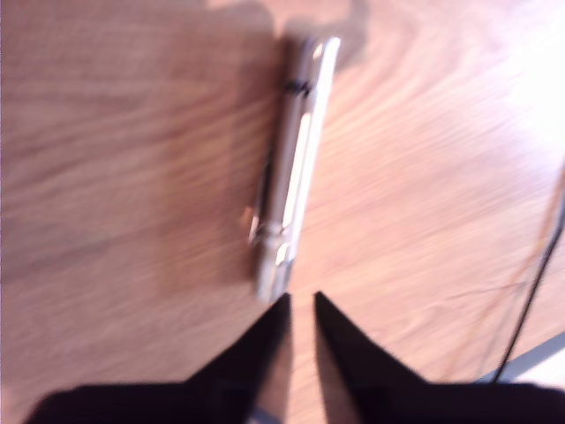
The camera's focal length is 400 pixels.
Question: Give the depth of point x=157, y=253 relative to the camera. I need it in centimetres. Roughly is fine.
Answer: 16 centimetres

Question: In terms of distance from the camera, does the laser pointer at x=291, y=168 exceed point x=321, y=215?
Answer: nope

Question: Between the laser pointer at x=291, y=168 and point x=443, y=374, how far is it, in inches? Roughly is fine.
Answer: 9 inches

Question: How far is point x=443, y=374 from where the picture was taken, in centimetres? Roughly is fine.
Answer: 32 centimetres

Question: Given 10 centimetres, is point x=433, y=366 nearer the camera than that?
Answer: nope

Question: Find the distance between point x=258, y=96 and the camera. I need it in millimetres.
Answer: 150 millimetres

